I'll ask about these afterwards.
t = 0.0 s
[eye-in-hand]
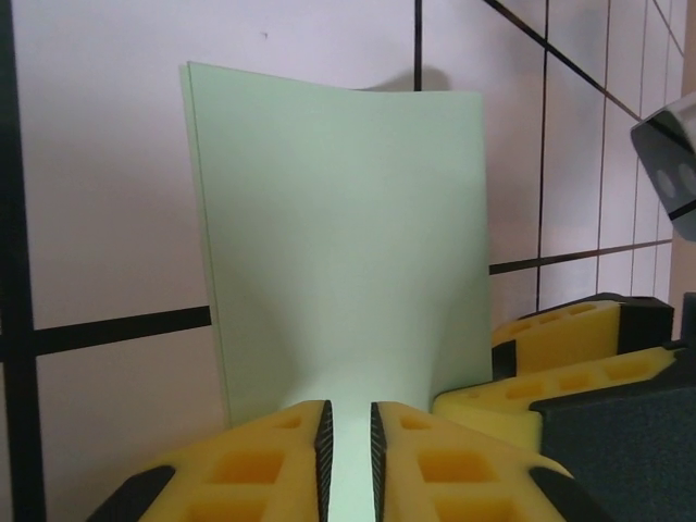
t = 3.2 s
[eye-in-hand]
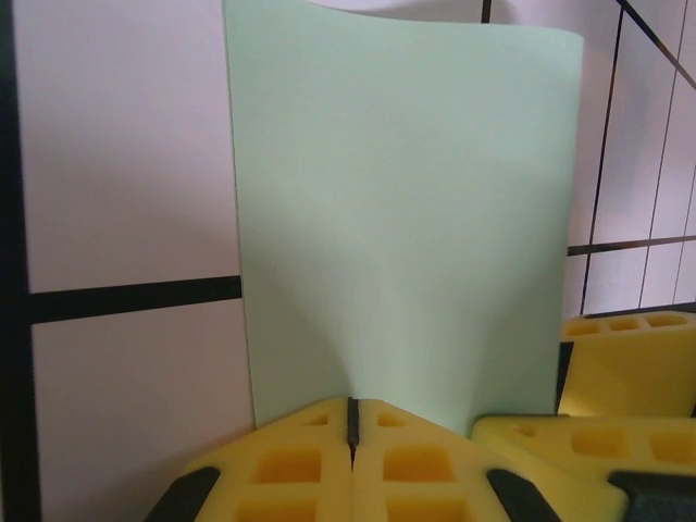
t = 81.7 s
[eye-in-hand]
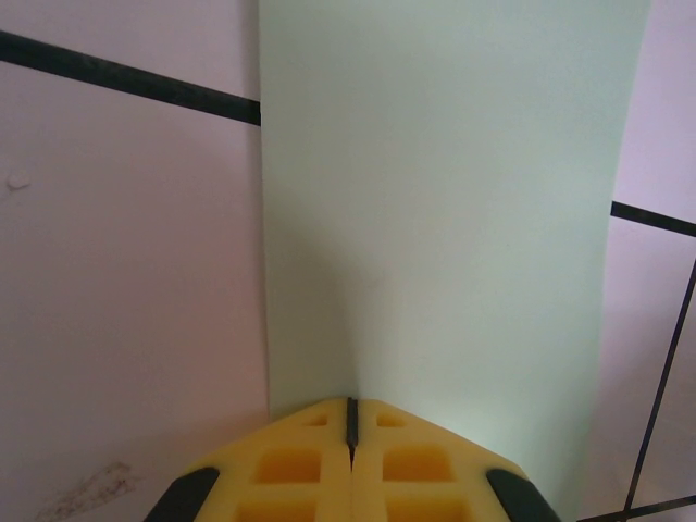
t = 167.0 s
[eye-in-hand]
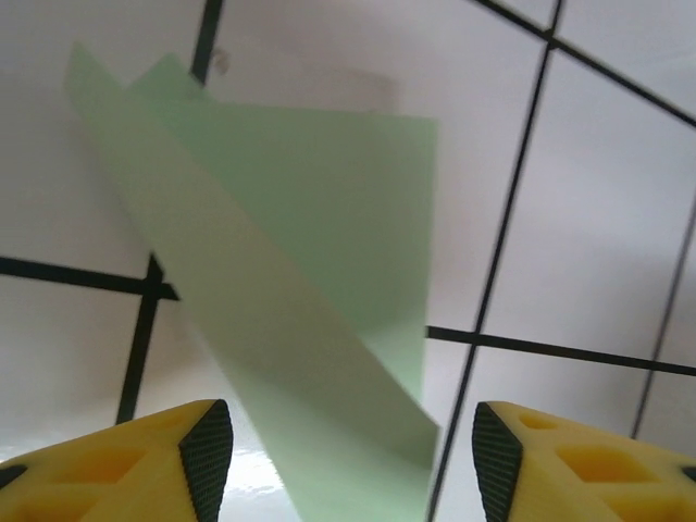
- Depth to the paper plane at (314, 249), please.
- 112 mm.
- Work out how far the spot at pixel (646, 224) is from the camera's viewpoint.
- 169 mm.
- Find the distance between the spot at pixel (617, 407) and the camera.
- 179 mm.
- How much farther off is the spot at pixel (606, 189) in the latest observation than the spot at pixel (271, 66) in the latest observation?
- 52 mm.
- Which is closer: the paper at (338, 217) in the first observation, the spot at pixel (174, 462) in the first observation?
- The spot at pixel (174, 462) in the first observation.
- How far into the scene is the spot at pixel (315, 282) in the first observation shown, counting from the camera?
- 104 mm.
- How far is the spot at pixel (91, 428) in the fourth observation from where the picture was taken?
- 101 mm.
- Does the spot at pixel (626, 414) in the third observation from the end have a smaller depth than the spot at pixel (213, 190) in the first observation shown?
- No.
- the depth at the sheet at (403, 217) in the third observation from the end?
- 93 mm.
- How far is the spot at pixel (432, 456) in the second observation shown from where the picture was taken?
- 70 mm.
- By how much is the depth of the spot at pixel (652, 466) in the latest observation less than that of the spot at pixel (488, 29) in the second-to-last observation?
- 27 mm.
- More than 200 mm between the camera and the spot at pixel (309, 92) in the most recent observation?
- No.
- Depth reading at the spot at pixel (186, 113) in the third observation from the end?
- 63 mm.
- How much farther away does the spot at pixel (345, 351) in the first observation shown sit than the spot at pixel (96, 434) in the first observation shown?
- 42 mm.
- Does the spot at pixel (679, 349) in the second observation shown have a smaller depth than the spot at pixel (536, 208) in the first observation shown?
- Yes.
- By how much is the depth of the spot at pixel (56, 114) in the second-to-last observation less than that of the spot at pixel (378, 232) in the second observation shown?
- 27 mm.
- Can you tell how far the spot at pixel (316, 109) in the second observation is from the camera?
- 79 mm.
